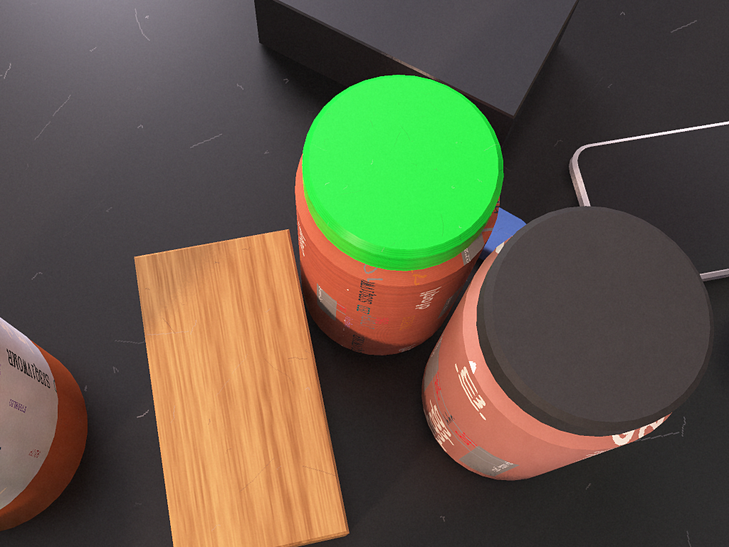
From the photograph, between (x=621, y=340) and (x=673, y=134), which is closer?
(x=621, y=340)

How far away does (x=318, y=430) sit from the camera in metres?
0.285

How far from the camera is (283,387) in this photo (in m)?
0.289

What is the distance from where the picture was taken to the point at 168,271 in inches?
11.82

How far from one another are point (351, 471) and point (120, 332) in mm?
111

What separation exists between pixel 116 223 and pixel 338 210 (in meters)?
0.158

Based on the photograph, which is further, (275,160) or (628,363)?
(275,160)

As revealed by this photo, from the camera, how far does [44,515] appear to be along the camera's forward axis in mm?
322

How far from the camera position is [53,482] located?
1.014 feet

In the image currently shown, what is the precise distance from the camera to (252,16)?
0.398 meters

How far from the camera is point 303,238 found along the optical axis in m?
0.270

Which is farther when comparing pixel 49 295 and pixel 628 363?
pixel 49 295

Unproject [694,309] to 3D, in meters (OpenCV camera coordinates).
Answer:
(0.089, 0.010, 0.225)

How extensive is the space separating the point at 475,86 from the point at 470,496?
6.56 inches

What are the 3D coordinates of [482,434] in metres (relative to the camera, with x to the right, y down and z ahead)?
(0.038, 0.051, 0.267)

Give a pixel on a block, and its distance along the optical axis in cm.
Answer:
[238,397], 28.7 cm

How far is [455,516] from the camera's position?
330mm

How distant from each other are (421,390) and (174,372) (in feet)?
0.337
